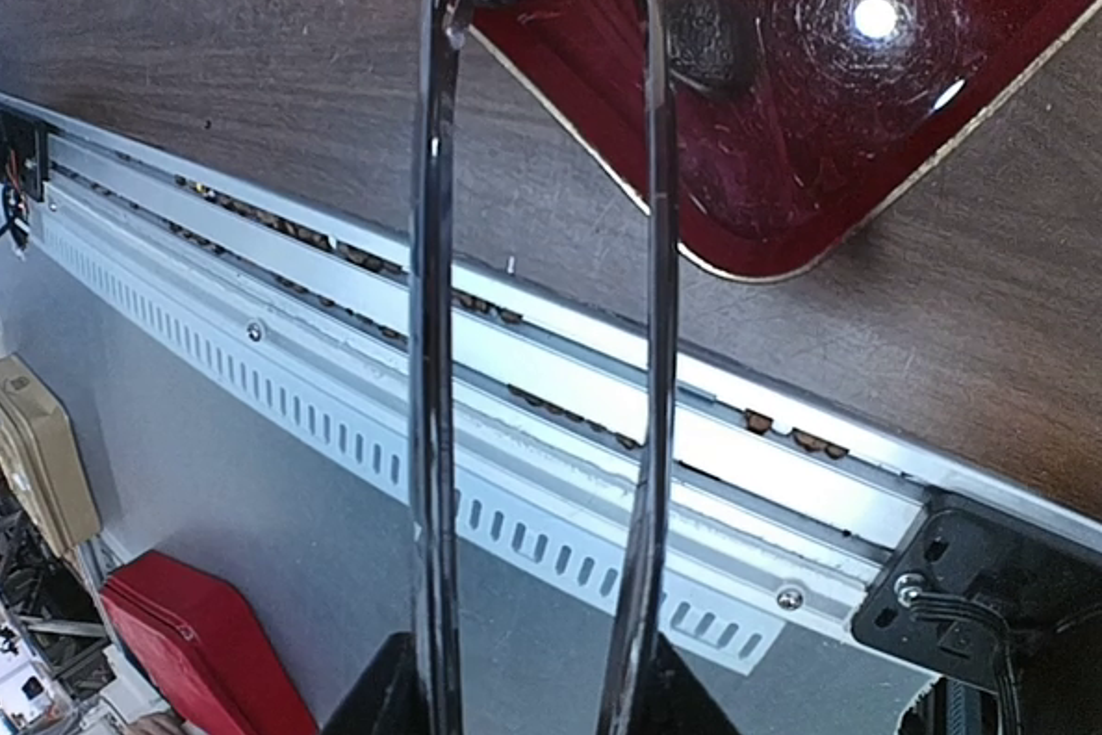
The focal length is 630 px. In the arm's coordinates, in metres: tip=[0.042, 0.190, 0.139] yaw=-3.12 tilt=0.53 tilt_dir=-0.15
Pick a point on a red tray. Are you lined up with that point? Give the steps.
Red tray: pixel (791, 164)
Where the gripper would land: (724, 372)
Gap right in the picture: about 0.016 m
Gap up in the picture: about 0.069 m
Picture right, in the arm's axes = (cos(yaw), sin(yaw)) = (cos(-3.12), sin(-3.12)) = (-1.000, -0.022)
Picture up, in the arm's axes = (-sin(yaw), cos(yaw)) = (0.022, -1.000)
Move = gap right * picture right + gap up * picture up = 0.016 * (-1.000, -0.022) + 0.069 * (0.022, -1.000) = (-0.014, -0.069) m
New position = tip + move = (0.042, 0.190) + (-0.014, -0.069) = (0.028, 0.121) m
Length of the move = sqrt((-0.014)^2 + (-0.069)^2) = 0.070 m
Lined up (within 0.02 m)? 0.070 >= 0.02, so no
